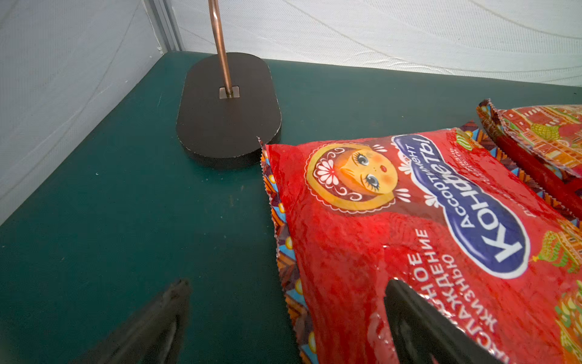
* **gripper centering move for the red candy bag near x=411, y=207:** Right by 8.1 cm / up by 1.1 cm
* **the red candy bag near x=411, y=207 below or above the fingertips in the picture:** Above
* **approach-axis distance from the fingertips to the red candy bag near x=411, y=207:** 4.8 cm
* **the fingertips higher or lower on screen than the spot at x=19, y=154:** Lower
